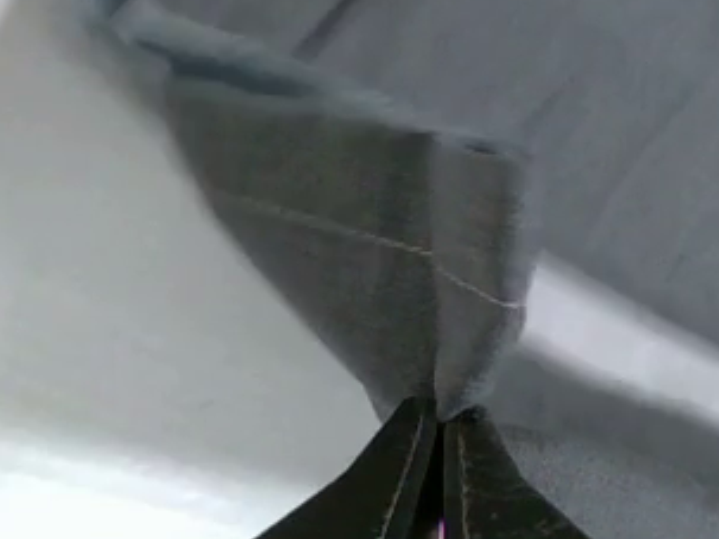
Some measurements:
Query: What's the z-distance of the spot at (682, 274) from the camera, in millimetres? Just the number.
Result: 305
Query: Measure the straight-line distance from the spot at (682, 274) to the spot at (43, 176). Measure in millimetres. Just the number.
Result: 203
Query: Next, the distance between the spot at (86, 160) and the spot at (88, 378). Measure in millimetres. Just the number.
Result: 47
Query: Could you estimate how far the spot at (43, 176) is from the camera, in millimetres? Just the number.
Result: 200
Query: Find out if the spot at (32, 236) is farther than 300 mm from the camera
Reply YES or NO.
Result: NO
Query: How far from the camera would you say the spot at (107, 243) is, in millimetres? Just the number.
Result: 209
